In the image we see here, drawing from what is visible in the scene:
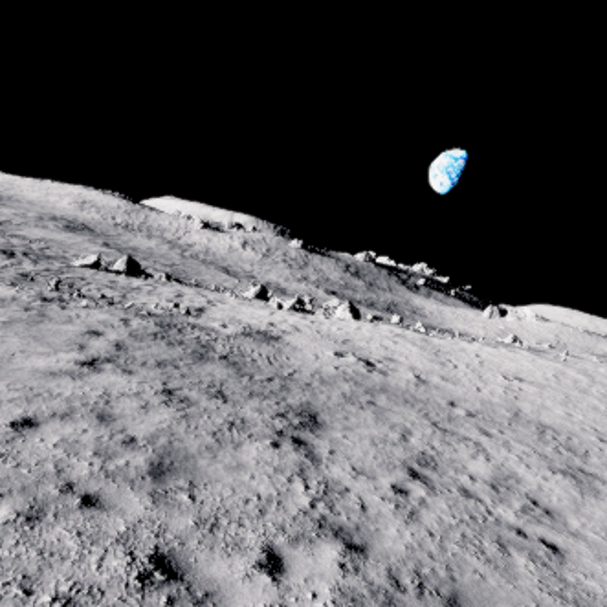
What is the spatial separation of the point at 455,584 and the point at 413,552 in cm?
63

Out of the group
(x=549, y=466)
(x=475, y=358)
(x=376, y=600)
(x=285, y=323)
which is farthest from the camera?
(x=285, y=323)

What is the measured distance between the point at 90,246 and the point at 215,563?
62227 millimetres

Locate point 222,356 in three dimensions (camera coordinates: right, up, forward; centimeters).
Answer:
(-203, -127, 1620)

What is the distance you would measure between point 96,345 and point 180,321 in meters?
6.73

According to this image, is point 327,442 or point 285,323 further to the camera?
point 285,323

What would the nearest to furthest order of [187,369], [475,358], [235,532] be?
[235,532]
[187,369]
[475,358]

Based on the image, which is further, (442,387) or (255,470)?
(442,387)

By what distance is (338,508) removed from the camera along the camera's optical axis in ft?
26.2

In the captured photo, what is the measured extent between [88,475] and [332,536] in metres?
2.88

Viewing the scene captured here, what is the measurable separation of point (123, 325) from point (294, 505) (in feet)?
37.3

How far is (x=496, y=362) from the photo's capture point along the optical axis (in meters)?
23.7

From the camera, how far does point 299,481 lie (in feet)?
28.3

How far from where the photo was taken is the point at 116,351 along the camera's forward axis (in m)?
14.2

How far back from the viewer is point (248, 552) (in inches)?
255

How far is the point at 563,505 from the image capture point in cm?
977

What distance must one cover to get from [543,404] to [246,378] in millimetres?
9019

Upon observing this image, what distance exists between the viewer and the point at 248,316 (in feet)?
89.3

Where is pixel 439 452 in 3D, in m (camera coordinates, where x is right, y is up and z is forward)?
(2.62, -2.70, 11.43)

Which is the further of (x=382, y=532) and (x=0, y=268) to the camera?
(x=0, y=268)

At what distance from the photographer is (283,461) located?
30.4ft

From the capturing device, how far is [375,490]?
8.87 m

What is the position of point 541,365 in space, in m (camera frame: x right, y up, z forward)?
(9.85, -2.44, 23.91)
